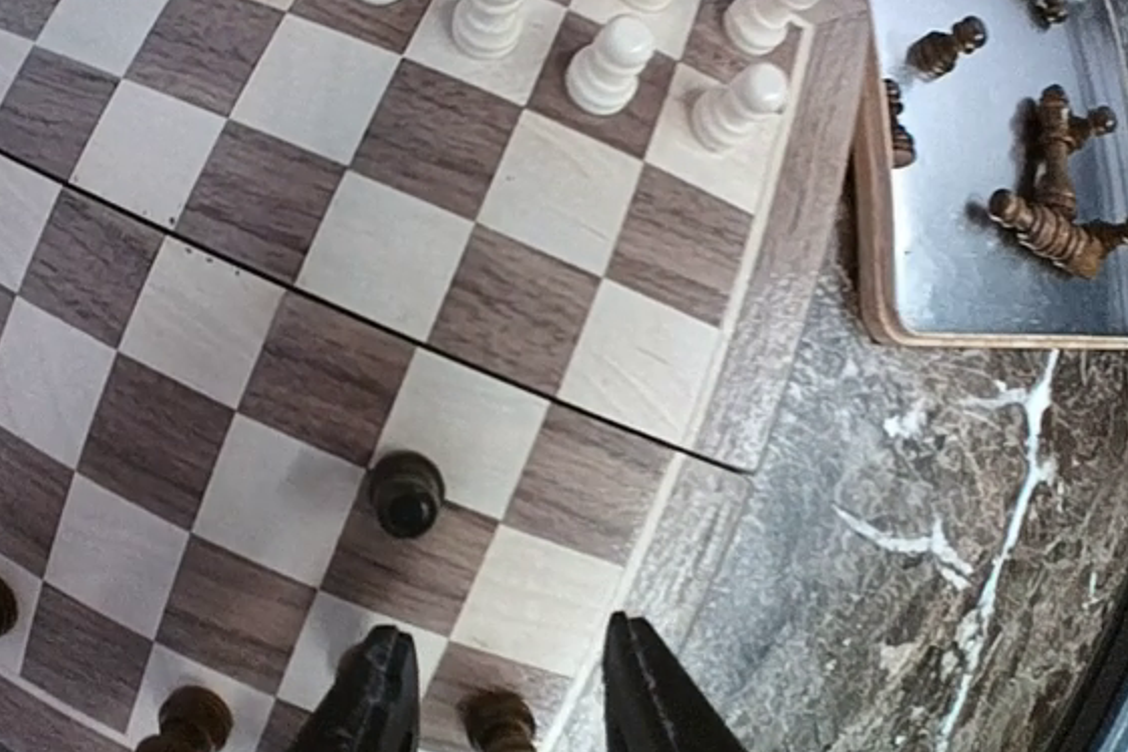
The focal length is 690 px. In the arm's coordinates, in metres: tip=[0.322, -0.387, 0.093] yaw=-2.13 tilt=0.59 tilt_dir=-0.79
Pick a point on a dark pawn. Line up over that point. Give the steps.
Dark pawn: pixel (407, 489)
Going straight down, the gripper lands at: (475, 570)
Gap right in the image ≈ -0.015 m
Gap up in the image ≈ 0.022 m
Image right, in the arm's axes = (cos(yaw), sin(yaw)) = (cos(-2.13), sin(-2.13)) = (-0.531, -0.848)
Image up, in the arm's axes = (-sin(yaw), cos(yaw)) = (0.848, -0.531)
Move = gap right * image right + gap up * image up = -0.015 * (-0.531, -0.848) + 0.022 * (0.848, -0.531) = (0.027, 0.001) m
New position = tip + move = (0.322, -0.387) + (0.027, 0.001) = (0.349, -0.386) m
Length of the move = sqrt(0.027^2 + 0.001^2) = 0.027 m
Lined up before moving (within 0.02 m)? 0.027 >= 0.02, so no
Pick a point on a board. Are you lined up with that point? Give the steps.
Board: pixel (220, 242)
Going straight down, the gripper lands at: (475, 570)
Gap right in the image ≈ -0.056 m
Gap up in the image ≈ 0.071 m
Image right, in the arm's axes = (cos(yaw), sin(yaw)) = (cos(-2.13), sin(-2.13)) = (-0.531, -0.848)
Image up, in the arm's axes = (-sin(yaw), cos(yaw)) = (0.848, -0.531)
Move = gap right * image right + gap up * image up = -0.056 * (-0.531, -0.848) + 0.071 * (0.848, -0.531) = (0.090, 0.010) m
New position = tip + move = (0.322, -0.387) + (0.090, 0.010) = (0.412, -0.377) m
Length of the move = sqrt(0.090^2 + 0.010^2) = 0.091 m
Lined up (within 0.02 m)? 0.091 >= 0.02, so no
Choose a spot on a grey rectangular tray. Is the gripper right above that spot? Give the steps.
Grey rectangular tray: pixel (948, 278)
Going straight down, the gripper lands at: (475, 570)
Gap right in the image ≈ 0.157 m
Gap up in the image ≈ 0.069 m
Image right, in the arm's axes = (cos(yaw), sin(yaw)) = (cos(-2.13), sin(-2.13)) = (-0.531, -0.848)
Image up, in the arm's axes = (-sin(yaw), cos(yaw)) = (0.848, -0.531)
Move = gap right * image right + gap up * image up = 0.157 * (-0.531, -0.848) + 0.069 * (0.848, -0.531) = (-0.025, -0.170) m
New position = tip + move = (0.322, -0.387) + (-0.025, -0.170) = (0.297, -0.557) m
Length of the move = sqrt((-0.025)^2 + (-0.170)^2) = 0.172 m
Lined up (within 0.02 m)? 0.172 >= 0.02, so no
